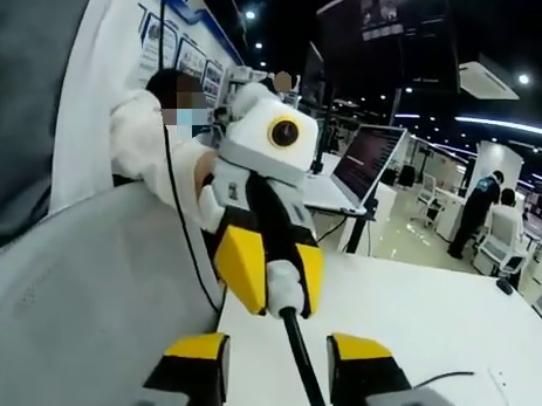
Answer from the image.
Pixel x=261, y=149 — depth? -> About 0.202m.
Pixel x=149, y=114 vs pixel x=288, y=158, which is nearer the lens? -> Pixel x=288, y=158.
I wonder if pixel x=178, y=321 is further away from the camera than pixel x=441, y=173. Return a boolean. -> False
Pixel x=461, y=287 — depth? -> About 0.597m.
